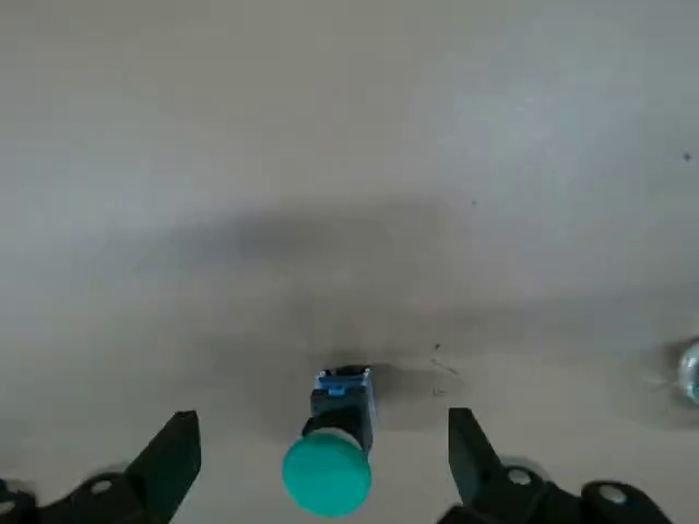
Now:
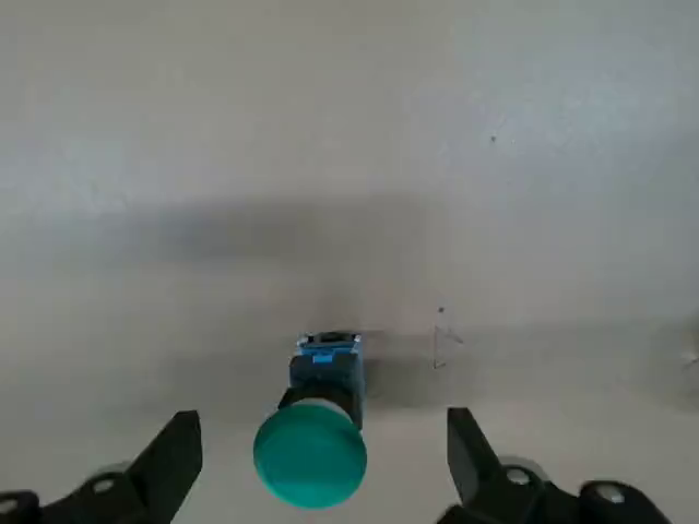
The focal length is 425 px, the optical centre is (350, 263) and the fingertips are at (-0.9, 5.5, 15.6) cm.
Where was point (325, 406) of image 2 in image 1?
[338, 434]
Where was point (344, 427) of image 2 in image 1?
[353, 452]
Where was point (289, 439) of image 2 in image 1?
[310, 461]
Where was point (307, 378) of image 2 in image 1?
[324, 409]
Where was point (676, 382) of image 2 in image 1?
[652, 405]
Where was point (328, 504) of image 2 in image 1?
[339, 514]
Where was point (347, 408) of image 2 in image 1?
[357, 436]
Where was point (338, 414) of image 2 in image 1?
[349, 441]
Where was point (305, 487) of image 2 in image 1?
[322, 500]
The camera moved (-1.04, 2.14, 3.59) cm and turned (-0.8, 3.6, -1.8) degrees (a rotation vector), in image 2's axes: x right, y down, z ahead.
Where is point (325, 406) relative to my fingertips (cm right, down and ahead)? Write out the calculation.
Same point in image 1: (338, 434)
Lens distortion: small
Without the rotation = (338, 434) rotated by (0.8, -3.6, 1.8) degrees = (306, 427)
Shift in y = 427 − 406 = 21 px
Pixels from centre = 427 − 263 = 164 px
Depth = (focal length × move down − pixels from centre × move ahead) ÷ shift = (425 × 2.14 − 164 × 3.59) ÷ 21 = (909.5 − 588.76) ÷ 21 = 320.74 ÷ 21 = 15.3 cm
Right of the camera = (x − centre x) × depth ÷ focal length = (325 − 350) × 15.3 ÷ 425 = -0.9 cm
Down from the camera = (y − centre y) × depth ÷ focal length = (406 − 263) × 15.3 ÷ 425 = 5.1 cm
Offset = (right, down, depth) − fingertips = (-0.9, 5.1, 15.3) − (-0.9, 5.5, 15.6) = (0.0, -0.4, -0.3) cm
Between the fingers? yes
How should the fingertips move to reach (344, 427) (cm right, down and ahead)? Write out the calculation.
Same point in image 1: (353, 452)
Lens distortion: small
Without the rotation = (353, 452) rotated by (0.8, -3.6, 1.8) degrees = (321, 445)
Shift in x = 321 − 344 = -23 px
Pixels from centre = 321 − 350 = -29 px
Depth = (focal length × move right − pixels from centre × move ahead) ÷ shift = (425 × (-1.04) − (-29) × 3.59) ÷ (-23) = (-442 − (-104.11)) ÷ (-23) = -337.89 ÷ (-23) = 14.7 cm
Right of the camera = (x − centre x) × depth ÷ focal length = (344 − 350) × 14.7 ÷ 425 = -0.2 cm
Down from the camera = (y − centre y) × depth ÷ focal length = (427 − 263) × 14.7 ÷ 425 = 5.7 cm
Offset = (right, down, depth) − fingertips = (-0.2, 5.7, 14.7) − (-0.9, 5.5, 15.6) = (0.7, 0.2, -0.9) cm
Between the fingers? yes
